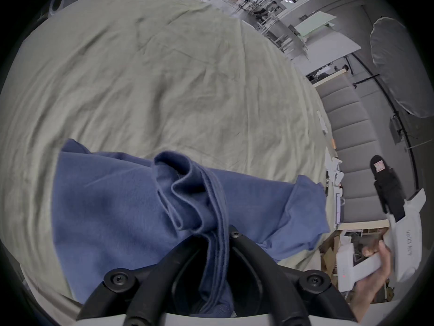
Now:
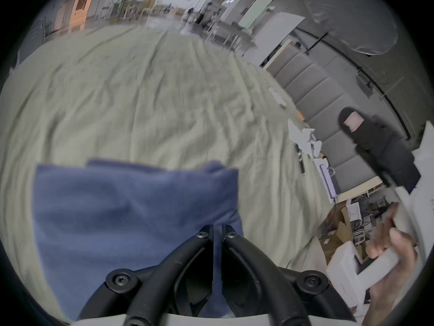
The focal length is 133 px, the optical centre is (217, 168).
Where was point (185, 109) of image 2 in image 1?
[276, 124]
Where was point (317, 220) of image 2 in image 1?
[324, 237]
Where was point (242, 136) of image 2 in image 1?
[302, 158]
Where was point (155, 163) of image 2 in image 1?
[262, 168]
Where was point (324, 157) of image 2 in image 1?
[340, 187]
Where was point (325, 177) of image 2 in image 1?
[337, 205]
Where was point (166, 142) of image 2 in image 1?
[267, 152]
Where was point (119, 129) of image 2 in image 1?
[238, 128]
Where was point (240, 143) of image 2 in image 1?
[301, 164]
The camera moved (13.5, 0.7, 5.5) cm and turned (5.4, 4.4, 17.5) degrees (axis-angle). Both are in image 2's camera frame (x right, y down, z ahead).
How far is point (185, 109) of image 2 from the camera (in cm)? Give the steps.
Match in image 1: (276, 124)
Lens distortion: too large to triangulate
Estimated depth ~ 22.4 cm
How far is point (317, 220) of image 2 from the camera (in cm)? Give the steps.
Match in image 1: (324, 237)
Lens distortion: too large to triangulate
Estimated depth ~ 30.3 cm
